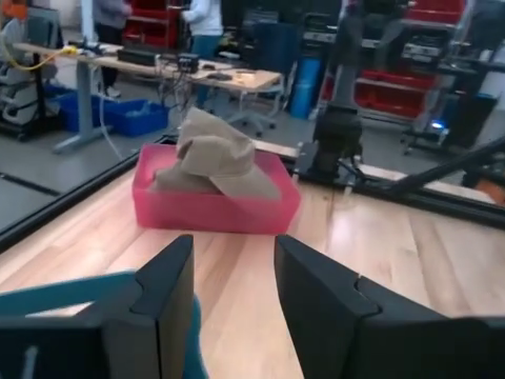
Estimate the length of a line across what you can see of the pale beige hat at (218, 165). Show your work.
Physical size ≈ 10.8 cm
Edges: (216, 192), (222, 120)
Size in pixels = √((222 − 216)² + (192 − 120)²) = 72 px
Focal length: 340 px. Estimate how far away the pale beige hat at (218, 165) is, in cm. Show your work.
Distance = focal length × physical size ÷ size in pixels = 340 × 10.8 ÷ 72 = 51.0 cm
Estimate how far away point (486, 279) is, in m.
0.50
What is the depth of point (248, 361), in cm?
34.1
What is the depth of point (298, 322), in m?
0.09
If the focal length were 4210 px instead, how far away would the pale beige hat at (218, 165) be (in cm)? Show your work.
Distance = focal length × physical size ÷ size in pixels = 4210 × 10.8 ÷ 72 = 631.5 cm
